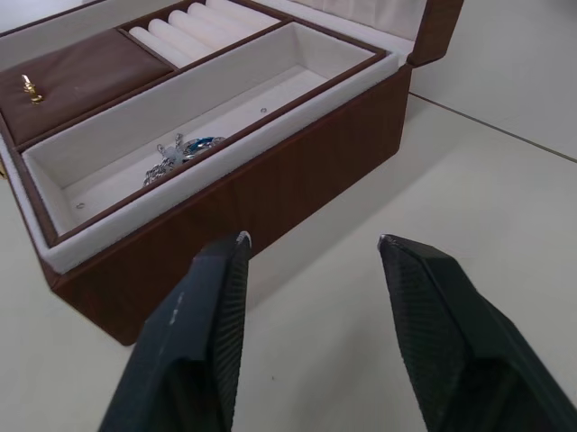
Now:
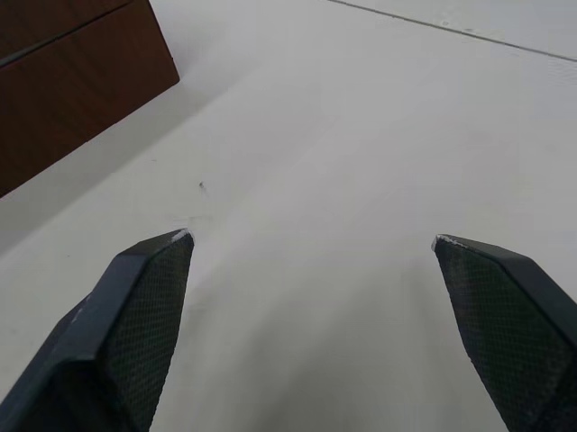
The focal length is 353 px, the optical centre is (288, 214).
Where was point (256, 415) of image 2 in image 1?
out of view
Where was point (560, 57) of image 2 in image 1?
out of view
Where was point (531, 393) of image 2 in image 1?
on the gripper
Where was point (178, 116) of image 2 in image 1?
[294, 290]
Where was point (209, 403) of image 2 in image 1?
out of view
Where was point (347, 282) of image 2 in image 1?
out of view
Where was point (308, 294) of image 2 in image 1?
out of view
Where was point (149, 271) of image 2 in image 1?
on the gripper
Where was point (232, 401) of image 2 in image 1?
out of view
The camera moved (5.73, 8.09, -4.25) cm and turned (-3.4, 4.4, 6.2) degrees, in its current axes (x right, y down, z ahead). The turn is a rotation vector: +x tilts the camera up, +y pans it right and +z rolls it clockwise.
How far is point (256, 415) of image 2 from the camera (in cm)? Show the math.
Match in image 1: out of view, so can't triangulate
Estimated depth ≈ 10.5 cm
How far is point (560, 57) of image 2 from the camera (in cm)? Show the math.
Match in image 1: out of view, so can't triangulate
Estimated depth ≈ 18.9 cm
